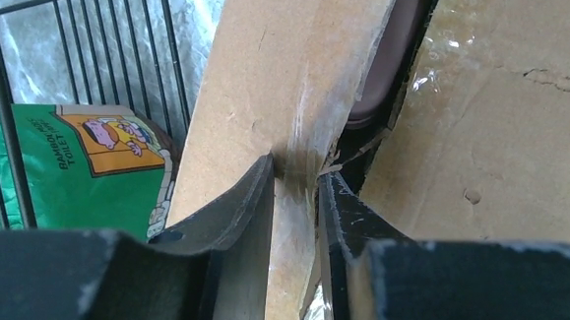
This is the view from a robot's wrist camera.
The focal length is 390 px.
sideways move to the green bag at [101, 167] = 11.6 centimetres to the left
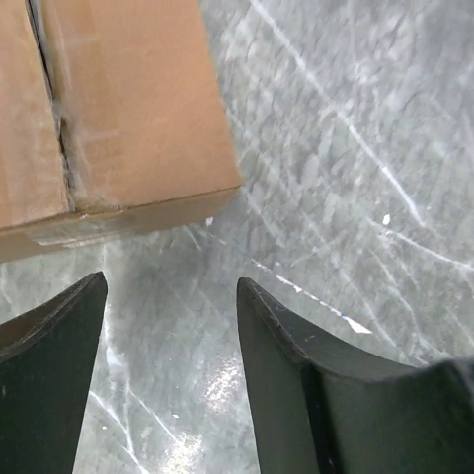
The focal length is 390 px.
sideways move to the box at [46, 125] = 6.0 centimetres to the left
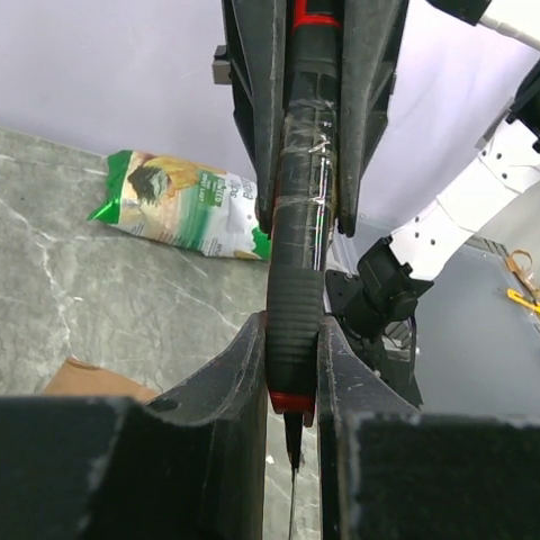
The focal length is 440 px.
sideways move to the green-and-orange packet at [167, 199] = 17.0 centimetres to the left
